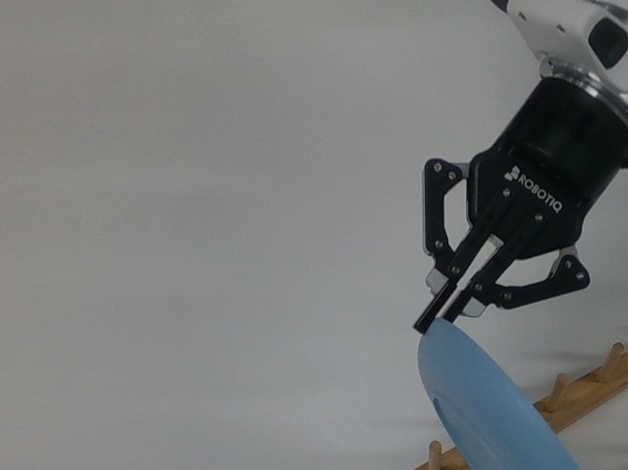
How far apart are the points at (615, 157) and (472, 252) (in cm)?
10.6
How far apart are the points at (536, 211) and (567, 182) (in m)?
0.026
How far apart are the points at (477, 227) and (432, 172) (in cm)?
4.5
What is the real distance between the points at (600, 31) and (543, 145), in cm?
7.4
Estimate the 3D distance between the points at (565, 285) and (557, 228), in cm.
3.6
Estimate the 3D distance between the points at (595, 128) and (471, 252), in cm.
10.7
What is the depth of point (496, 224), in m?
0.613
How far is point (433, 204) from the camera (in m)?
0.609
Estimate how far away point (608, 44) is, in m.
0.573
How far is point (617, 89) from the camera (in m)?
0.595
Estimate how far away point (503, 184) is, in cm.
60.7
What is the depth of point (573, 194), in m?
0.614
